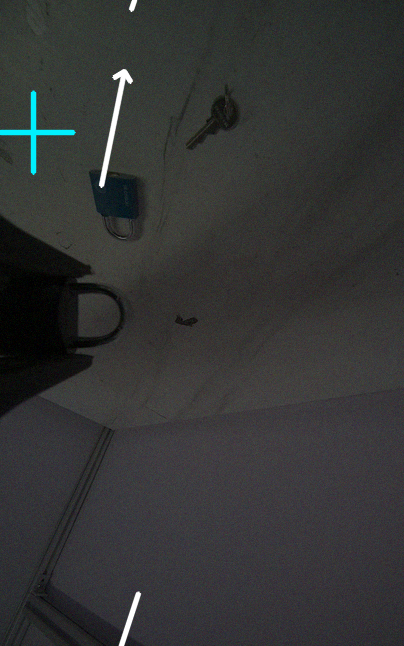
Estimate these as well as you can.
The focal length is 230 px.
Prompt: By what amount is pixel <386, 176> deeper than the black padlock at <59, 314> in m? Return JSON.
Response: {"answer_m": 0.089}

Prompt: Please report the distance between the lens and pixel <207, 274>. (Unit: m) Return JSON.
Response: {"answer_m": 0.264}

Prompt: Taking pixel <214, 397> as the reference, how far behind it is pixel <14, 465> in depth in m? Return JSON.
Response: {"answer_m": 0.137}

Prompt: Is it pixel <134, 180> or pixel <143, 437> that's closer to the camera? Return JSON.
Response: {"answer": "pixel <134, 180>"}

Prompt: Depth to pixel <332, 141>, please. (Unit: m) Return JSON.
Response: {"answer_m": 0.165}

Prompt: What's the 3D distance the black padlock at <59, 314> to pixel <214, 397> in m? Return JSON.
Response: {"answer_m": 0.433}

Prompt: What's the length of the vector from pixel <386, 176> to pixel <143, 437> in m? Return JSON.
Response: {"answer_m": 0.763}

